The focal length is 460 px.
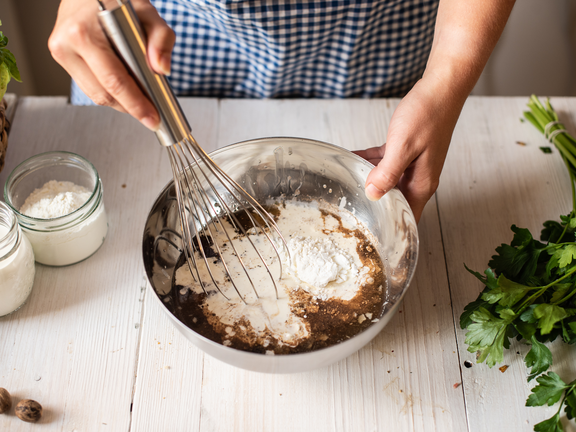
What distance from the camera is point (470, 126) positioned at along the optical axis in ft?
3.37

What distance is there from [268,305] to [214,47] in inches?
26.1

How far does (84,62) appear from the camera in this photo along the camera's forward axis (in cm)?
56

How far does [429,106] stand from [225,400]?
54cm

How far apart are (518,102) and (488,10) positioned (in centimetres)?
39

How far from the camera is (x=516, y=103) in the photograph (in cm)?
107

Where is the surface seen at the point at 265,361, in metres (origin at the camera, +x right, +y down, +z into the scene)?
(-0.03, 0.18, 0.57)

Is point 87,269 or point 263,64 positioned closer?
point 87,269

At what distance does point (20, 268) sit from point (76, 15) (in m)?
0.39

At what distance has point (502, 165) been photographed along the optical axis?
97cm

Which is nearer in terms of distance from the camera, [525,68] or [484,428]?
[484,428]

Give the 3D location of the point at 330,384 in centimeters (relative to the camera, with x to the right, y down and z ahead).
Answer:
(6, 25, 70)

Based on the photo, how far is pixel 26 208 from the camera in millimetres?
777

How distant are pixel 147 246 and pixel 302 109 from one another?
1.69ft

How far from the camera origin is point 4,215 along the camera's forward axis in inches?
27.4

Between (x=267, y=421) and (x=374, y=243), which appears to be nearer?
(x=267, y=421)

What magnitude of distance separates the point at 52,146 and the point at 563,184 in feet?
3.43

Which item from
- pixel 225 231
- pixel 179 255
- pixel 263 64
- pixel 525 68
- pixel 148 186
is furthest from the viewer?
pixel 525 68

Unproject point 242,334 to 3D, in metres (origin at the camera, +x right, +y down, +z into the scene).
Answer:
(-0.07, 0.17, 0.67)

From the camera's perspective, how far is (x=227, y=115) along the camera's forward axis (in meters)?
1.03

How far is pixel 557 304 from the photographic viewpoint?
2.21 feet

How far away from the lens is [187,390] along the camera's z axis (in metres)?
0.69

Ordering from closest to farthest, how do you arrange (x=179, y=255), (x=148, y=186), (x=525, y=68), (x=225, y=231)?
(x=225, y=231) < (x=179, y=255) < (x=148, y=186) < (x=525, y=68)
